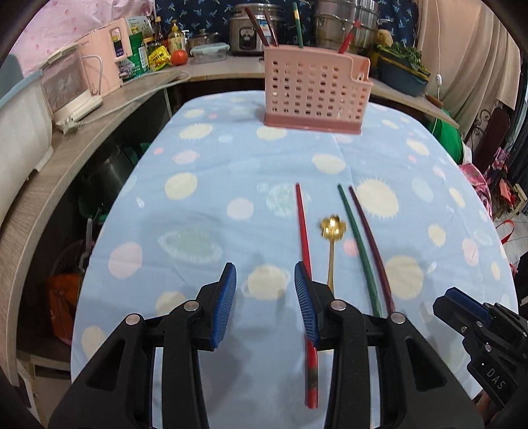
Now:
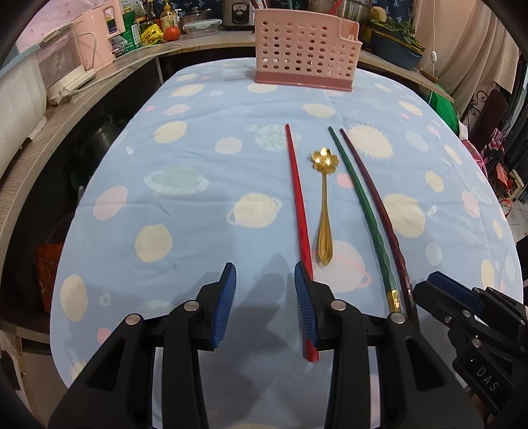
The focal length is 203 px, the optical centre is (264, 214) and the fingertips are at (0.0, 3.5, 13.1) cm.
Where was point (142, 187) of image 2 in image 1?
[156, 248]
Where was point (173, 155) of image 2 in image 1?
[185, 214]
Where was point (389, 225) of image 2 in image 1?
[387, 289]
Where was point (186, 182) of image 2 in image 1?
[201, 249]
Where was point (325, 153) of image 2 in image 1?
[334, 224]
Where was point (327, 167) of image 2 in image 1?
[336, 235]
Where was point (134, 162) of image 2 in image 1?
[146, 217]
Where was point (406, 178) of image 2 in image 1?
[409, 237]
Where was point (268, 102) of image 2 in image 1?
[278, 154]
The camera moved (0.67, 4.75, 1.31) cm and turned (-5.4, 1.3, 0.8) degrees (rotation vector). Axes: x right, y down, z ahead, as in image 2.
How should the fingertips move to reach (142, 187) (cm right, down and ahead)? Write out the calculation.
In image 1: (156, 248)
Lens distortion: too large to triangulate
Estimated depth: about 17.8 cm
Right of the camera: about -12.4 cm
Down from the camera: about -2.7 cm
Offset = (right, down, depth) - fingertips = (-12.4, -2.7, 17.8) - (0.0, 3.5, 13.1) = (-12.4, -6.2, 4.7) cm
If I closed now, would that point be between the fingertips? no
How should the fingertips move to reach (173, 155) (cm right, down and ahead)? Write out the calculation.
In image 1: (185, 214)
Lens distortion: too large to triangulate
Estimated depth: about 20.2 cm
Right of the camera: about -10.1 cm
Down from the camera: about -6.5 cm
Offset = (right, down, depth) - fingertips = (-10.1, -6.5, 20.2) - (0.0, 3.5, 13.1) = (-10.1, -10.0, 7.1) cm
If I closed now, would that point be between the fingertips? no
